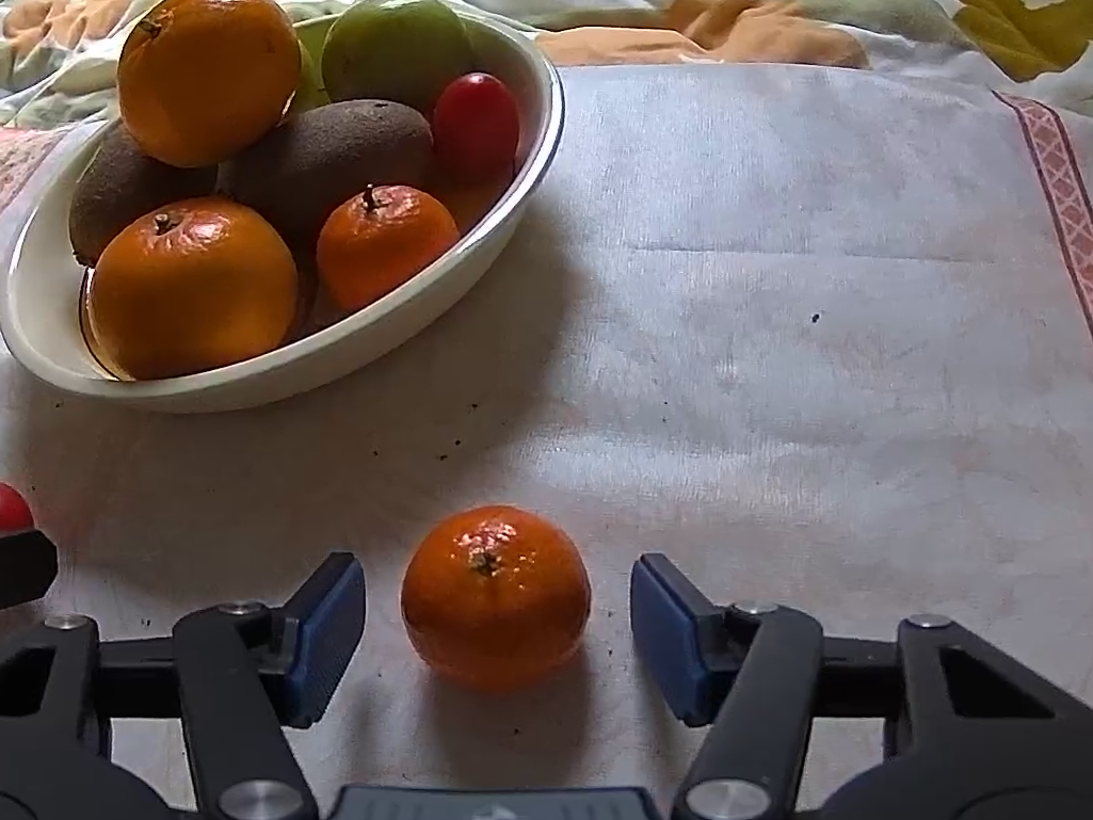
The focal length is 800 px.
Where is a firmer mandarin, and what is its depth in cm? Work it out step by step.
Pixel: (496, 596)
Endpoints: (407, 628), (585, 568)
Size in the image = sqrt((585 - 407)^2 + (628 - 568)^2) = 188 px
True size: about 3.2 cm
Distance = focal length * true size / size in the image = 800 * 3.2 / 188 = 13.6 cm
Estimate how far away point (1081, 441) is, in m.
0.16
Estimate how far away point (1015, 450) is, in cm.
16.5
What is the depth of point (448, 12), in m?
0.26
